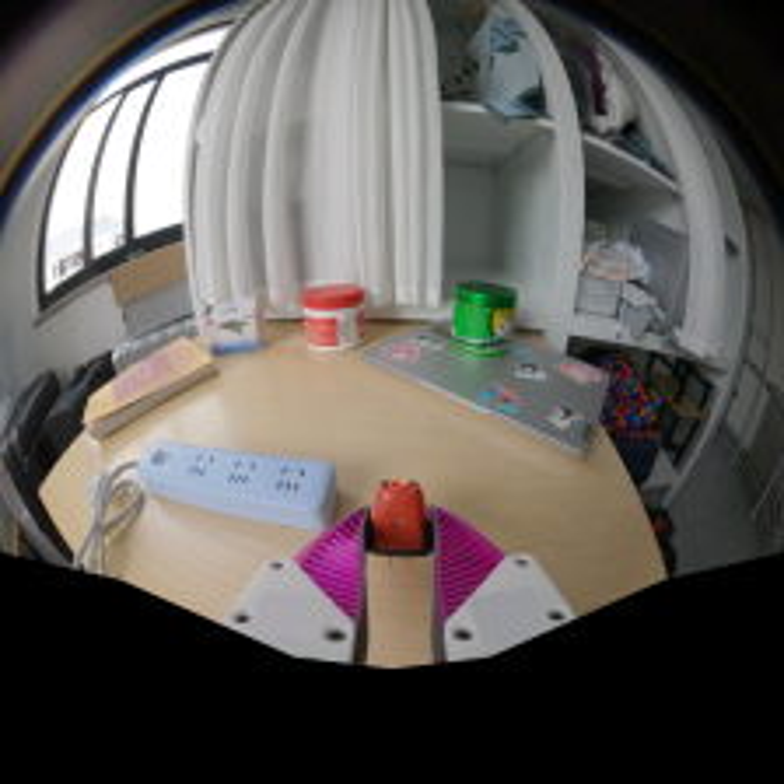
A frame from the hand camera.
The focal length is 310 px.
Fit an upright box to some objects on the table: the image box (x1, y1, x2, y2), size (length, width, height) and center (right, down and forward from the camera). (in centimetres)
- white power strip: [140, 441, 336, 528], [18.3, 4.5, 3.4], [-13.0, 7.6, 20.9] cm

